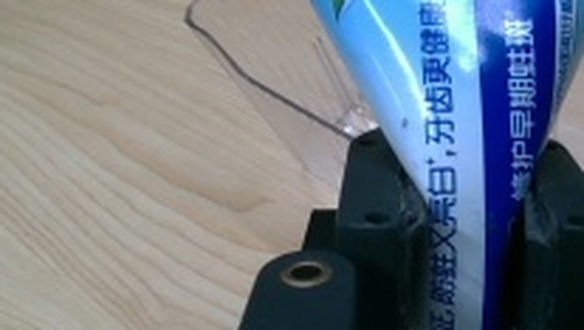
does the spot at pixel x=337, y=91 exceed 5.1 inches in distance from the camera Yes
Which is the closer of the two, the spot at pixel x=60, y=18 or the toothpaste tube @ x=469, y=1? The toothpaste tube @ x=469, y=1
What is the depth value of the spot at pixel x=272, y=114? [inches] 9.5 inches
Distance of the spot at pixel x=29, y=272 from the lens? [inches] 13.2 inches
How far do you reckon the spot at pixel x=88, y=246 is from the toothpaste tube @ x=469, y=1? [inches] 11.3 inches
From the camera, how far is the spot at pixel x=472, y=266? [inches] 3.3 inches
